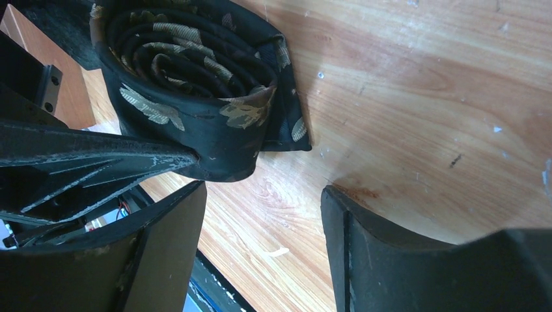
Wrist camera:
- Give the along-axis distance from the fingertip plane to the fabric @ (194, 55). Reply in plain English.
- Ignoring sideways offset, the fabric @ (194, 55) is ahead of the fingertips along the tool axis by 41 mm.
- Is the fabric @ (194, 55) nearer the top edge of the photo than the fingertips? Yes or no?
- Yes.
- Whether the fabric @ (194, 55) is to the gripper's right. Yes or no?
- no
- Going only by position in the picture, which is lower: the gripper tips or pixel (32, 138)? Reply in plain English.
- The gripper tips are lower in the picture.
